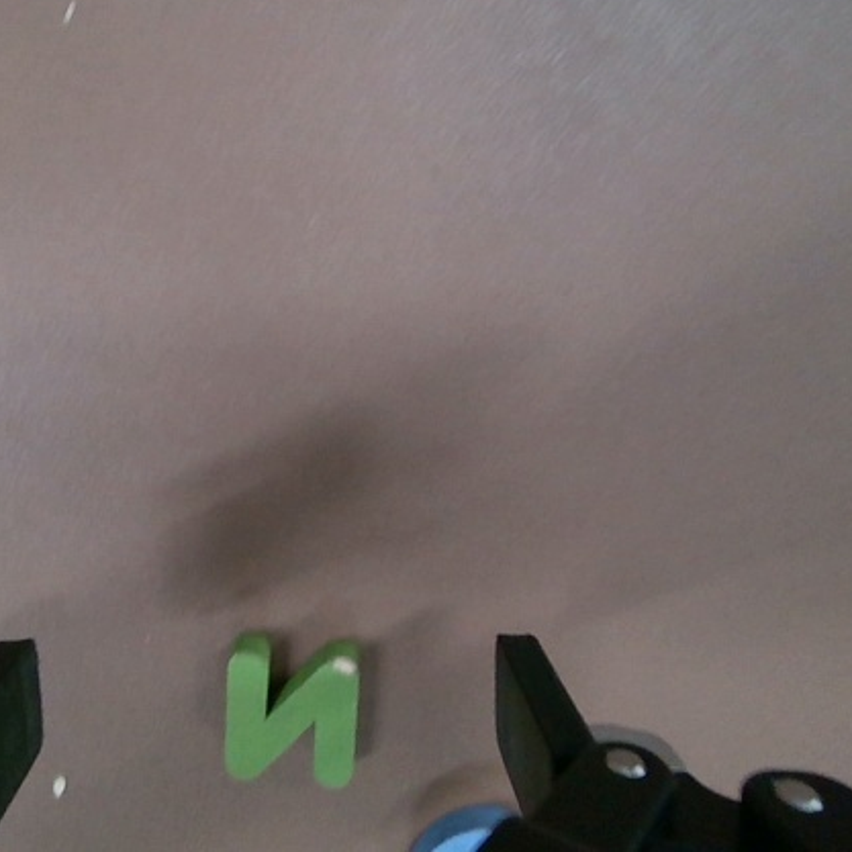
> Where's the small green plastic letter relative to the claw, left or right? Format: JSON
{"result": "right"}
> Along the viewing direction, how far away is the small green plastic letter in inches? Format: JSON
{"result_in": 7}
